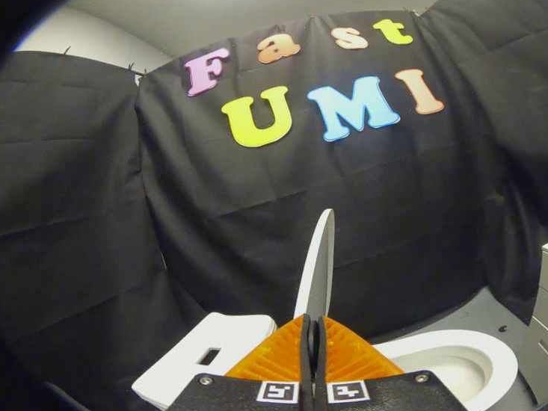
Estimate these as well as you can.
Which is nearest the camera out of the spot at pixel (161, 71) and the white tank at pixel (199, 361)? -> white tank at pixel (199, 361)
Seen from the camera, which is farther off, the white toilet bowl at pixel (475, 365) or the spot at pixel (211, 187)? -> spot at pixel (211, 187)
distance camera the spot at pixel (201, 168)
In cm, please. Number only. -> 112.0
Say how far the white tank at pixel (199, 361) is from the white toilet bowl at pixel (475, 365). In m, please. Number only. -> 0.578
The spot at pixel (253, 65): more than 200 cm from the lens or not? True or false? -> false
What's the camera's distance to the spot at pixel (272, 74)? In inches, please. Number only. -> 43.1
